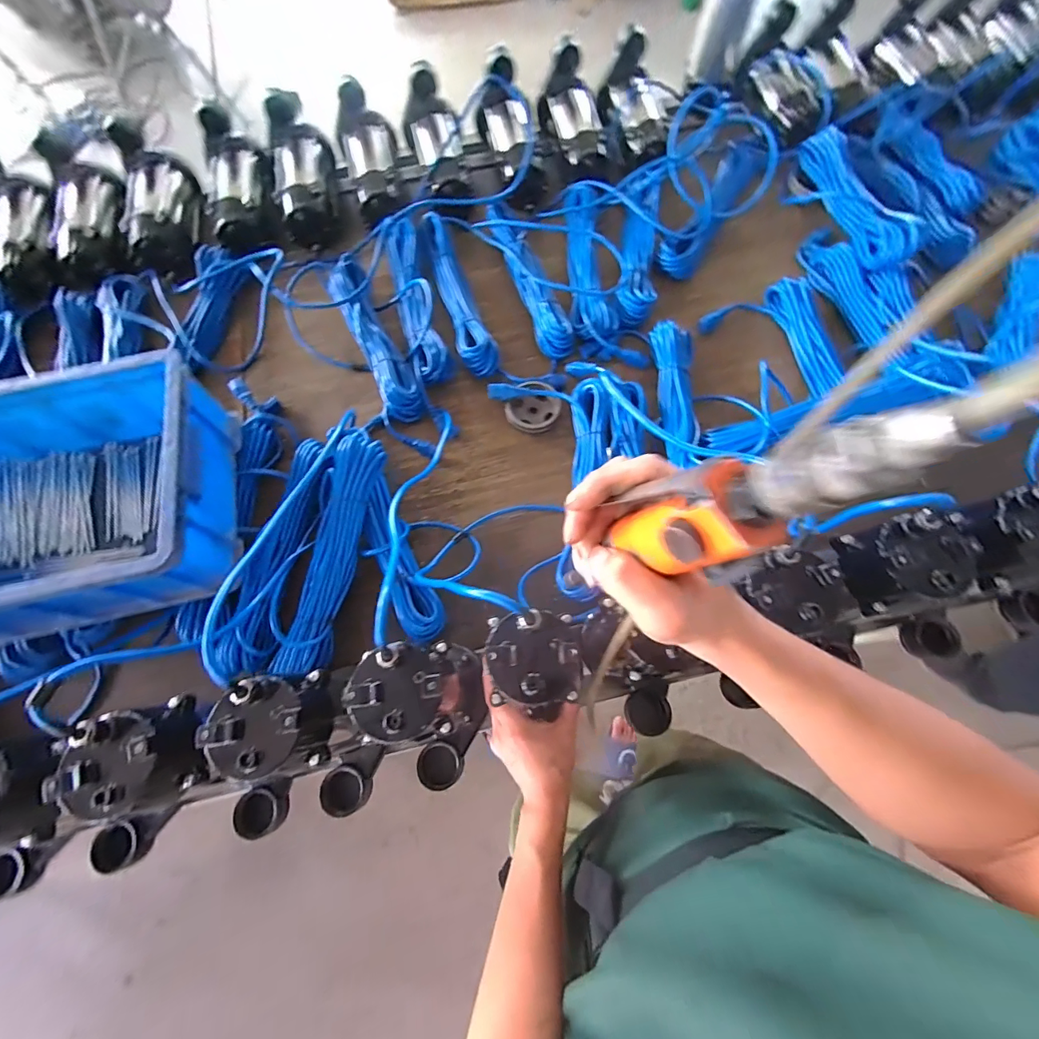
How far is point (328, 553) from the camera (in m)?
0.58
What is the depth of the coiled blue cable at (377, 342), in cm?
77.2
